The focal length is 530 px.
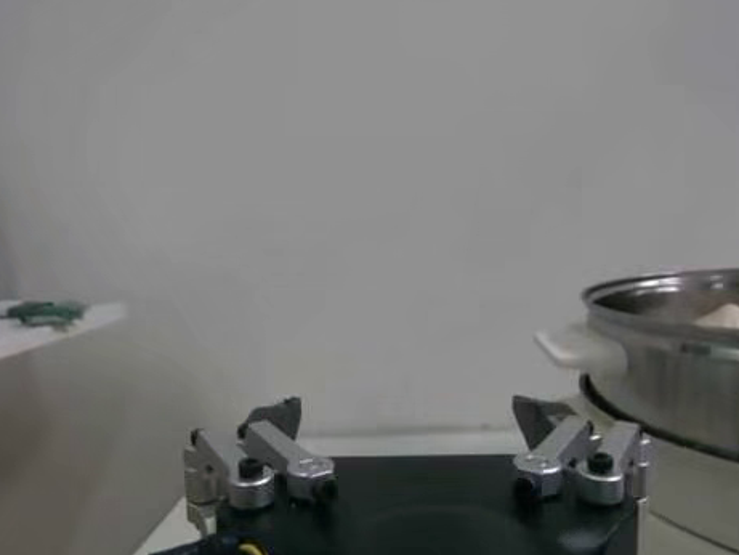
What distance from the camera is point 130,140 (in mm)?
720

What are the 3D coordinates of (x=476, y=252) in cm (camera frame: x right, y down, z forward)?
(13.9, -3.2, 68.6)

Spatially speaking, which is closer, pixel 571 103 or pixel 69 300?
pixel 571 103

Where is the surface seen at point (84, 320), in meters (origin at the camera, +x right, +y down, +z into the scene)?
(-0.292, 0.044, 0.541)

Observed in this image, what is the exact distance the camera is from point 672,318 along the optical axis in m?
0.471

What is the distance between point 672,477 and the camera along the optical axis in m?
0.303

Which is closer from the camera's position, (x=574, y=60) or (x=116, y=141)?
(x=574, y=60)

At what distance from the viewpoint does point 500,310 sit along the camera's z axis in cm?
69.2

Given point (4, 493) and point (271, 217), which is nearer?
point (271, 217)

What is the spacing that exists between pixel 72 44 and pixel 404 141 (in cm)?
46.6

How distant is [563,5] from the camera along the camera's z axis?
25.43 inches

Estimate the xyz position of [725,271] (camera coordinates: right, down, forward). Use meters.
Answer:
(0.330, -0.005, 0.482)

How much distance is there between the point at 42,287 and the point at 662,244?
0.845 meters

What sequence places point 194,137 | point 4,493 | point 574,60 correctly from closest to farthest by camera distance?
point 574,60 < point 194,137 < point 4,493

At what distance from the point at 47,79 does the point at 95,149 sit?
0.114 metres

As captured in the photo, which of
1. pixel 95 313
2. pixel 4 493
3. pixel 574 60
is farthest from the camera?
pixel 4 493

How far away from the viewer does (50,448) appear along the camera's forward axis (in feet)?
2.572

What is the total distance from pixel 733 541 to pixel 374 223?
50.6 centimetres

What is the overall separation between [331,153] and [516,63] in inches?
10.15

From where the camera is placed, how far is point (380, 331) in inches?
28.05

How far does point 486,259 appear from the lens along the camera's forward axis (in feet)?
2.252

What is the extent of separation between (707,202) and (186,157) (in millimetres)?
672

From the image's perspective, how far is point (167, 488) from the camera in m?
0.773
